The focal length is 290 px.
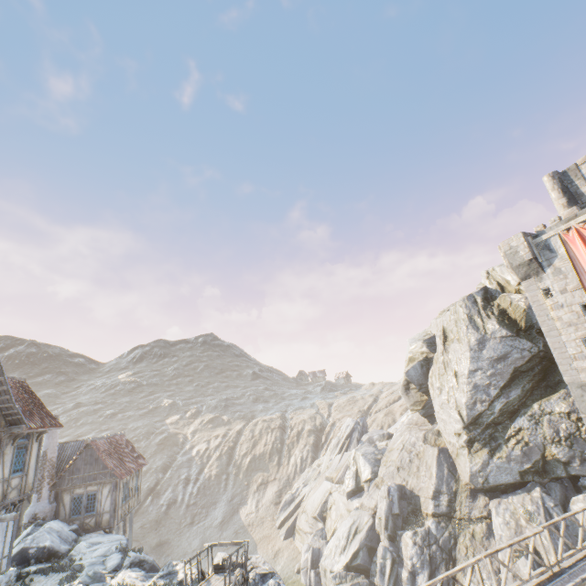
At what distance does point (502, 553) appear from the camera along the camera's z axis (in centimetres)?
1838

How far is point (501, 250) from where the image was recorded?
813 inches

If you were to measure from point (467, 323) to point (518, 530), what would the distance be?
533 inches

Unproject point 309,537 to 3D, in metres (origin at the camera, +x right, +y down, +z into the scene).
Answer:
(1.75, 26.74, 31.98)

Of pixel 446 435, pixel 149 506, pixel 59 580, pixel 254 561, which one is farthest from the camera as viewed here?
pixel 149 506

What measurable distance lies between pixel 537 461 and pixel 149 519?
45.8 meters

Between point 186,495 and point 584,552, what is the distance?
157 feet

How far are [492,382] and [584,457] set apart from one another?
19.1ft

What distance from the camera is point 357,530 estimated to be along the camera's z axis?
26734mm

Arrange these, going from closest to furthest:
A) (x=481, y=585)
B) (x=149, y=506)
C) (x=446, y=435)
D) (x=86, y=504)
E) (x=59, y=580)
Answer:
(x=481, y=585)
(x=59, y=580)
(x=86, y=504)
(x=446, y=435)
(x=149, y=506)

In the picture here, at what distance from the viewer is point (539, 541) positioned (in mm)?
9898

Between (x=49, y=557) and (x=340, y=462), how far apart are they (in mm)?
30126

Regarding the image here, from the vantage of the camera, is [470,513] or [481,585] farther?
[470,513]

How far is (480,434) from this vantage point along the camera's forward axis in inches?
848

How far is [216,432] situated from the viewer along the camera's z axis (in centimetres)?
6300

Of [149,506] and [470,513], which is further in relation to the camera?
[149,506]

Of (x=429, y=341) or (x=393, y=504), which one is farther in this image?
(x=429, y=341)

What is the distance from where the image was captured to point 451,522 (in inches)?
870

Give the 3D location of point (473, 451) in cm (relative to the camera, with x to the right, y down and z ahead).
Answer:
(1337, 1174, 2166)

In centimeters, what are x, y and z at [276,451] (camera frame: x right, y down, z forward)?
(-300, 2818, 5197)

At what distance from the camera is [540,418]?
19109mm

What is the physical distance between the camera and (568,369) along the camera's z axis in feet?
56.0

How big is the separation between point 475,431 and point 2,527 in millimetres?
28299
